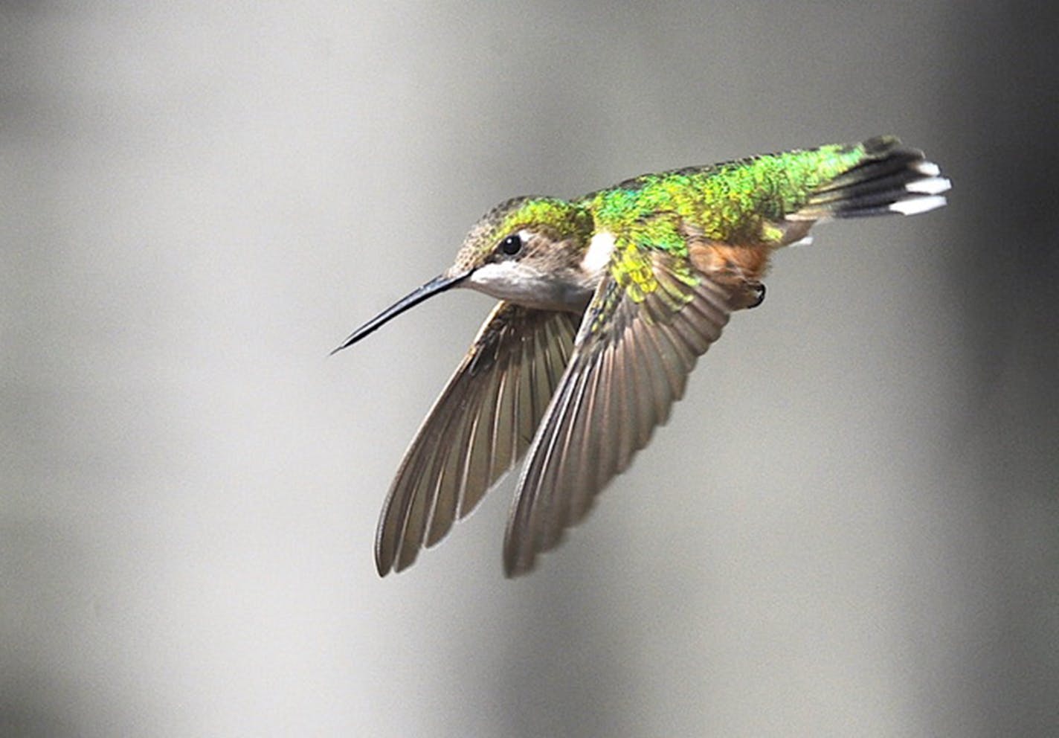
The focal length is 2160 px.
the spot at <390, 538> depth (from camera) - 28.6 cm
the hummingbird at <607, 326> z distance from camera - 27.0 cm
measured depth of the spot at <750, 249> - 29.8 cm
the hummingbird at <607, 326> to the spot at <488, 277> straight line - 1.6 cm
